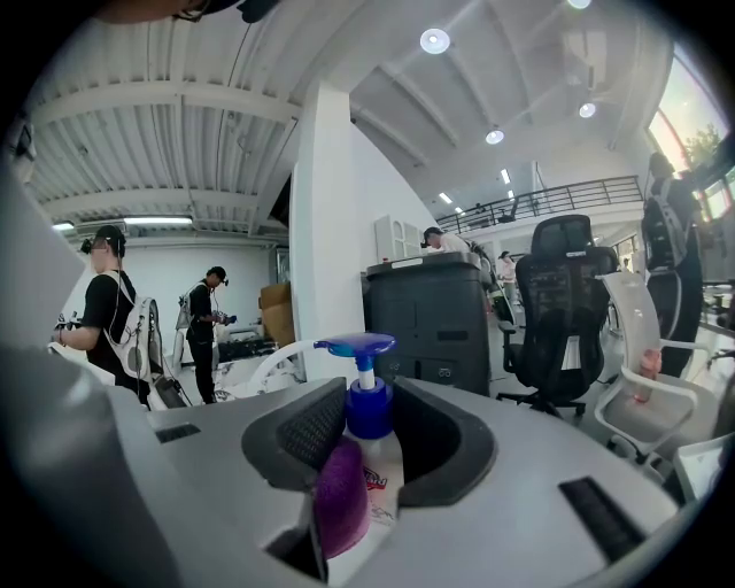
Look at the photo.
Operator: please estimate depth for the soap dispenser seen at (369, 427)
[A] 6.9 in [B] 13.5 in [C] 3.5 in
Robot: C
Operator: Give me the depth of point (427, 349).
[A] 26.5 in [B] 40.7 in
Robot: A
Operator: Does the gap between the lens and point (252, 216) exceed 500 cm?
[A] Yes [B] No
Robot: B
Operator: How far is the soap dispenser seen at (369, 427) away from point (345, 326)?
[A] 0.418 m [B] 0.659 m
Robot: B
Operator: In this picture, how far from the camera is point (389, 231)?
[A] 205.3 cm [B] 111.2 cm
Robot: A
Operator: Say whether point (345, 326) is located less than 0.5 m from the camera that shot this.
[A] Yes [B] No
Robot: B
